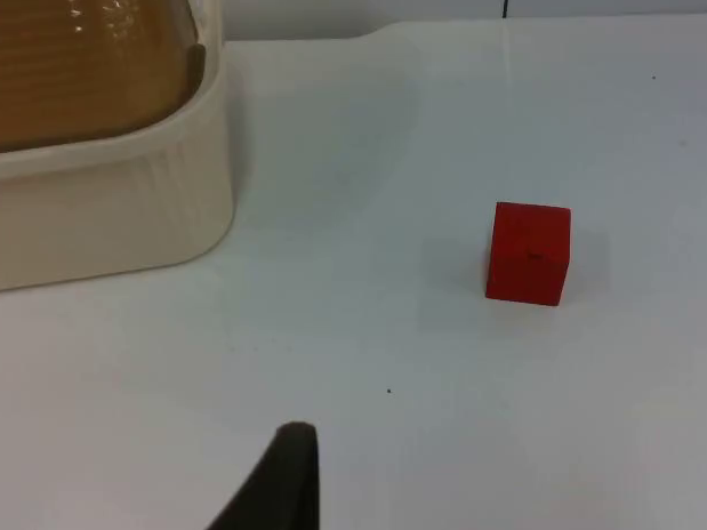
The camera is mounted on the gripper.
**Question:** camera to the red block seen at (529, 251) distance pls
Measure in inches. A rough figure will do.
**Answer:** approximately 17 inches

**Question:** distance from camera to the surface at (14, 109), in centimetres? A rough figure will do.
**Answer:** approximately 41 centimetres

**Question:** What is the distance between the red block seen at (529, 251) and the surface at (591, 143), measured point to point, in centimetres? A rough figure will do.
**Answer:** approximately 19 centimetres

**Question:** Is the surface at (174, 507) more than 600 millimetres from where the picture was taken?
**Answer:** no

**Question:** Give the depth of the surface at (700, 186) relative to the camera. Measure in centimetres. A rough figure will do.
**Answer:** approximately 54 centimetres

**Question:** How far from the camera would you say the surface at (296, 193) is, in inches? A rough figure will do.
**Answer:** approximately 22 inches

